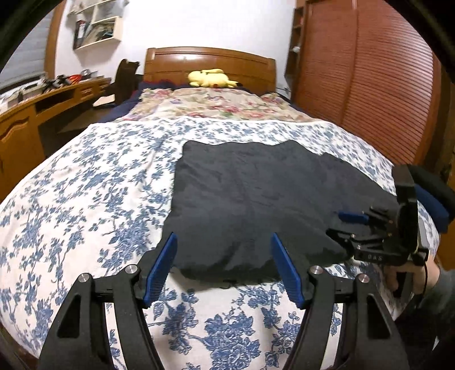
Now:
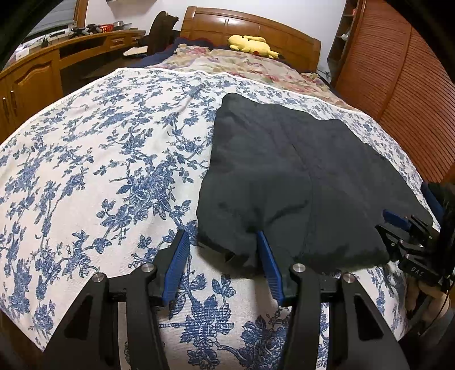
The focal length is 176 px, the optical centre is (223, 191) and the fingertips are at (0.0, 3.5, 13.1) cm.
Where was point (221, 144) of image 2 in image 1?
[177, 195]
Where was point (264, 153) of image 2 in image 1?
[209, 196]
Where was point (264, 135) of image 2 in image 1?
[212, 179]
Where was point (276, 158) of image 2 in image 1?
[218, 199]
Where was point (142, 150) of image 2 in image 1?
[122, 207]
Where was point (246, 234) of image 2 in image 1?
[195, 260]
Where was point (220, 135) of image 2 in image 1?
[177, 186]
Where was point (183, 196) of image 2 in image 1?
[157, 239]
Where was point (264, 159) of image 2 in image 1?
[208, 201]
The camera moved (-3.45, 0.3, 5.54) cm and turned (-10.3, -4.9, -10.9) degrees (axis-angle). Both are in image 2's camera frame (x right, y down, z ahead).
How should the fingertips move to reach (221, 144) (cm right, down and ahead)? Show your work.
In image 1: (177, 195)
Lens distortion: small
Without the rotation = (177, 195) rotated by (10.3, 4.9, 10.9) degrees = (195, 156)
Parallax in x = 195 − 221 = -26 px
Pixels from centre = 195 − 223 = -28 px
Depth = (focal length × move right − pixels from centre × move ahead) / parallax = (176 × (-3.45) − (-28) × 5.54) / (-26) = (-607.2 − (-155.12)) / (-26) = -452.08 / (-26) = 17.4 cm
Right of the camera ≈ -0.2 cm
Down from the camera ≈ -4.8 cm
Offset = (right, down, depth) − fingertips = (-0.2, -4.8, 17.4) − (0.0, 3.5, 13.1) = (-0.2, -8.3, 4.3) cm
Between the fingers? no
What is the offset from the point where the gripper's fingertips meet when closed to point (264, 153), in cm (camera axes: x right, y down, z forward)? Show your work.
In image 1: (209, 196)
Lens distortion: small
Without the rotation = (209, 196) rotated by (10.3, 4.9, 10.9) degrees = (226, 163)
Parallax in x = 226 − 264 = -38 px
Pixels from centre = 226 − 223 = 3 px
Depth = (focal length × move right − pixels from centre × move ahead) / parallax = (176 × (-3.45) − 3 × 5.54) / (-38) = (-607.2 − 16.62) / (-38) = -623.82 / (-38) = 16.4 cm
Right of the camera ≈ 4.0 cm
Down from the camera ≈ -3.7 cm
Offset = (right, down, depth) − fingertips = (4.0, -3.7, 16.4) − (0.0, 3.5, 13.1) = (4.0, -7.2, 3.3) cm
Between the fingers? no
